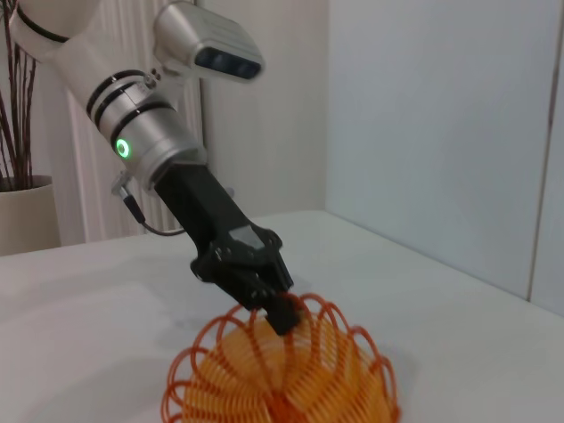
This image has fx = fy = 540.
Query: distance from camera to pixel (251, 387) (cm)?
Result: 35.6 centimeters
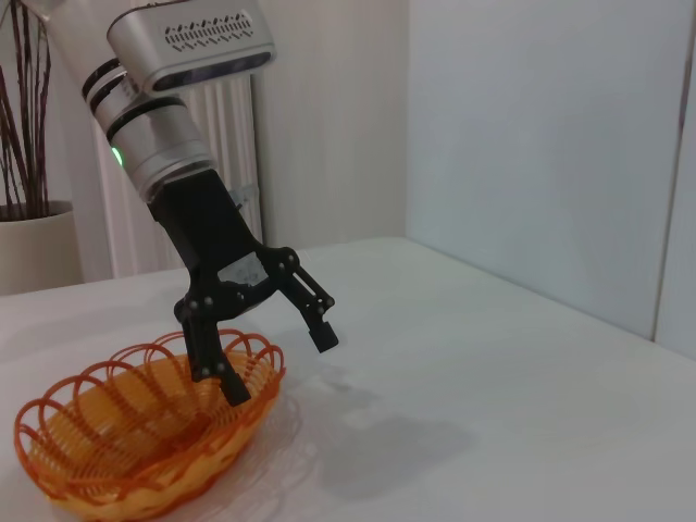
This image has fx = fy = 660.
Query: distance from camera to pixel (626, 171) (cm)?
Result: 54.2 centimeters
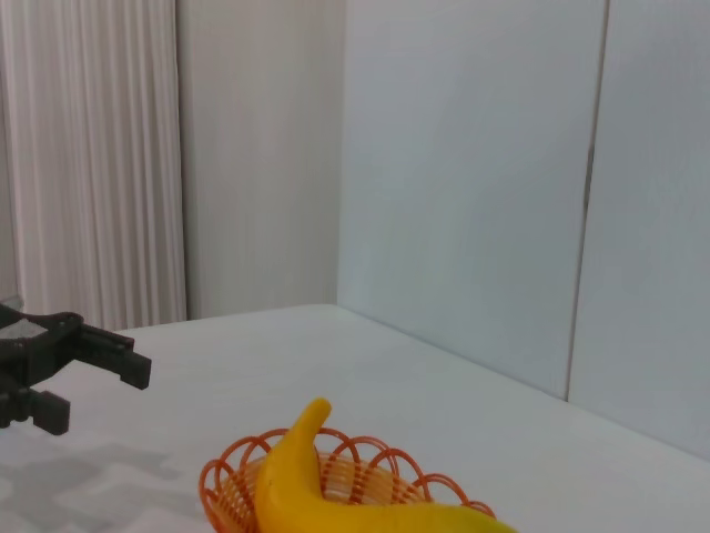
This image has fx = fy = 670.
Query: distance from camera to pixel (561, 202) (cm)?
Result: 58.7 centimeters
